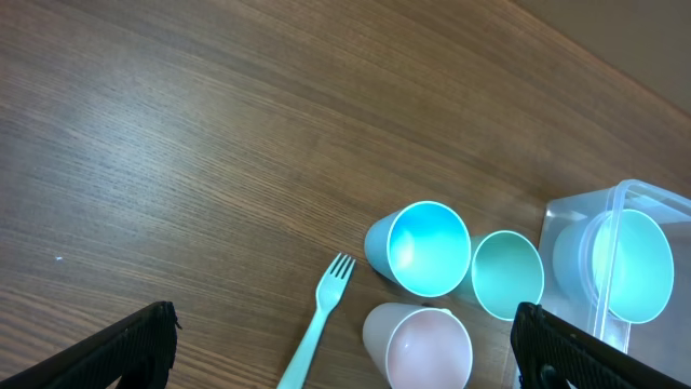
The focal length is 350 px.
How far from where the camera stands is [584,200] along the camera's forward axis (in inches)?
14.53

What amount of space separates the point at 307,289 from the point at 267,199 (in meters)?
0.09

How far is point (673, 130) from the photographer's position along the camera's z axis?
508 millimetres

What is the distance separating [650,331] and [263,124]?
21.43 inches

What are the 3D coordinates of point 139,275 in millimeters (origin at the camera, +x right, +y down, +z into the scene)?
(-174, 67, 293)

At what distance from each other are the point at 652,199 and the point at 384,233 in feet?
0.97

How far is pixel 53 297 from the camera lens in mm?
274

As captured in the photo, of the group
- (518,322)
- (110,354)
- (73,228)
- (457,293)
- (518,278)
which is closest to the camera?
(110,354)

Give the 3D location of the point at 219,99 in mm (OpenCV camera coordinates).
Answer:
(-120, -90, 330)

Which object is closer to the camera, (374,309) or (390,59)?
(374,309)

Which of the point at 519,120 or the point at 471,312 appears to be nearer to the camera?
the point at 471,312

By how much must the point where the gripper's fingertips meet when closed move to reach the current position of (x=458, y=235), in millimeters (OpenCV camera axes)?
(96, 0, 203)

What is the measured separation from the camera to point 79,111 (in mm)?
295

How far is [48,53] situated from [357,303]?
35.1cm

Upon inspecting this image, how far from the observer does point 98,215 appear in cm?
29.0

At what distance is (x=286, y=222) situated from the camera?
334mm

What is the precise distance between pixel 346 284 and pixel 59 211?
0.25 meters

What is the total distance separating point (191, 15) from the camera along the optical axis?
13.08 inches

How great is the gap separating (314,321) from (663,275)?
39.1cm

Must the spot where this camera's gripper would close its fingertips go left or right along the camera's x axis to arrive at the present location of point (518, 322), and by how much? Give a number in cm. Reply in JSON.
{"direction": "right", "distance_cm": 4.7}

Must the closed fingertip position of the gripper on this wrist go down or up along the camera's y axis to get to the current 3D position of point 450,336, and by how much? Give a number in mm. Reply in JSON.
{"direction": "down", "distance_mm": 82}

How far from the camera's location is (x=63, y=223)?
0.925 feet

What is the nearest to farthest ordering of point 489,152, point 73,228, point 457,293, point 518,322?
point 518,322 < point 73,228 < point 457,293 < point 489,152

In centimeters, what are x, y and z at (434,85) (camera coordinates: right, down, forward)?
(10.1, -12.5, 40.1)

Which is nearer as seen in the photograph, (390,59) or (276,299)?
(276,299)

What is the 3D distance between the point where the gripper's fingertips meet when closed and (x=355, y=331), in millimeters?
264

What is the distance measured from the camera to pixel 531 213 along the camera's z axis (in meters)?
0.42
